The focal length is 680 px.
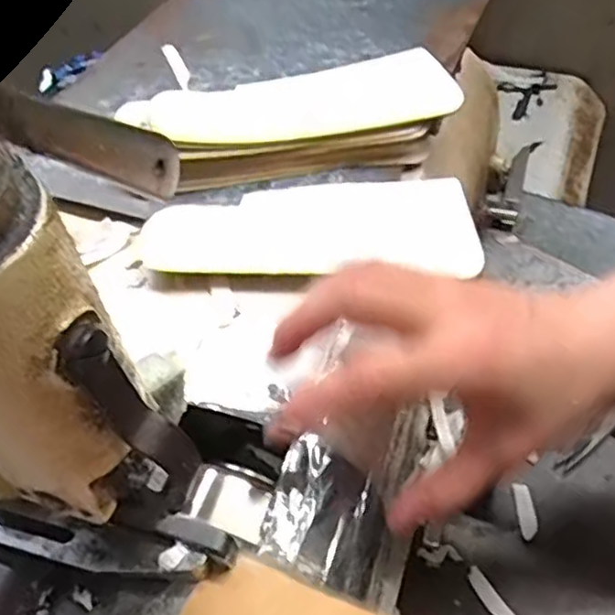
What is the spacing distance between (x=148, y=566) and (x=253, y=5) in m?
0.440

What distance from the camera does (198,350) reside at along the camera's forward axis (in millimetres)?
332

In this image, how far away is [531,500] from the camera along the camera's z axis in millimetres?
406

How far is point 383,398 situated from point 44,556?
0.467ft

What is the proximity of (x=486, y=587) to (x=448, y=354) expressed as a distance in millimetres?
197

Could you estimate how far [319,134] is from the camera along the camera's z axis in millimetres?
377

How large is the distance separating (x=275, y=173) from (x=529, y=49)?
0.474 m

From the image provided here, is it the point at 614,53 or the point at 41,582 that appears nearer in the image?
the point at 41,582

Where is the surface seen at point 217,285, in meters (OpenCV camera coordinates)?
(-0.047, -0.011, 0.352)

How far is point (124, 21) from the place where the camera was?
824mm

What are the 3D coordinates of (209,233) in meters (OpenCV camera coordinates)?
(-0.053, -0.040, 0.367)

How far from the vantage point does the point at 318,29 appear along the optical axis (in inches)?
19.94

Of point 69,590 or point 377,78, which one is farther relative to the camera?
point 377,78

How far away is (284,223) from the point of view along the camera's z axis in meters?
0.366

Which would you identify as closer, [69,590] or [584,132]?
[69,590]

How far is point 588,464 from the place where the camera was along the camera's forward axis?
424 millimetres

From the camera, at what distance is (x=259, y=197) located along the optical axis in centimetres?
38.1

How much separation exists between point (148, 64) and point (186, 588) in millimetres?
371

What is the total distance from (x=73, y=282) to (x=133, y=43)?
41.1 cm

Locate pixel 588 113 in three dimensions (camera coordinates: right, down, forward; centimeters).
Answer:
(26.0, -17.9, 62.7)

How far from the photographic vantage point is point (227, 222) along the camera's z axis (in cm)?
37.2

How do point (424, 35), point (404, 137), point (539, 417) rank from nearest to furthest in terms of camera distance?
point (539, 417) < point (404, 137) < point (424, 35)

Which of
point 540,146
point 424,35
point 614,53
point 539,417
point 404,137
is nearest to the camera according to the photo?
point 539,417
